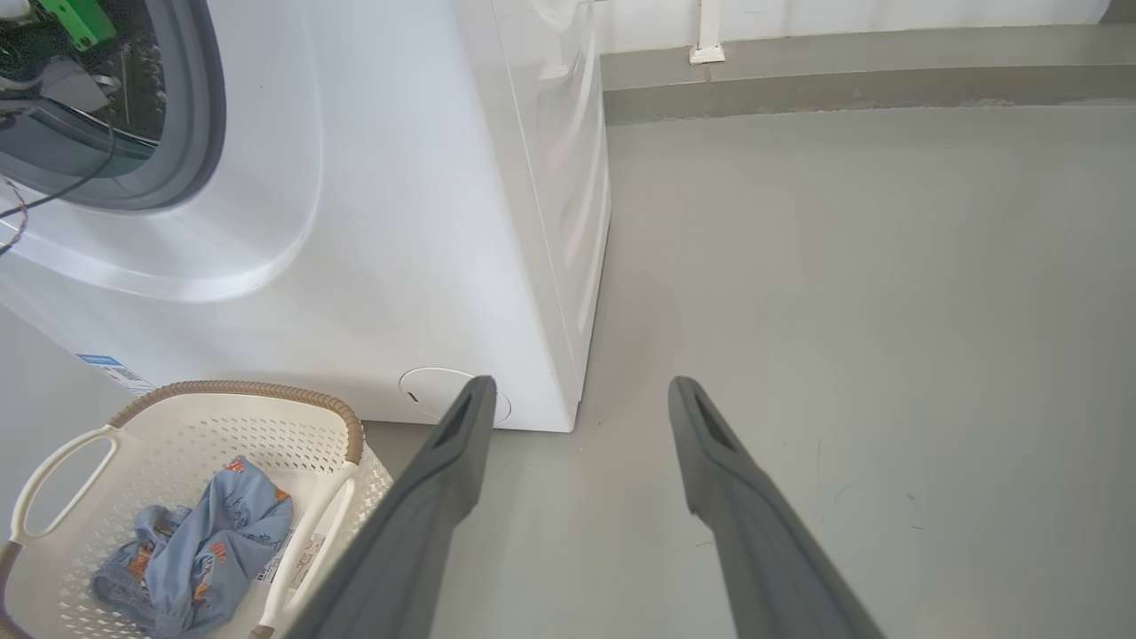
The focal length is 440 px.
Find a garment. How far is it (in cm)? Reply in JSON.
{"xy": [175, 578], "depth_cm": 34.8}
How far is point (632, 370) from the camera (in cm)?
49.9
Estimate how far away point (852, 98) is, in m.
0.829
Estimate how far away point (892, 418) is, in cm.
41.2
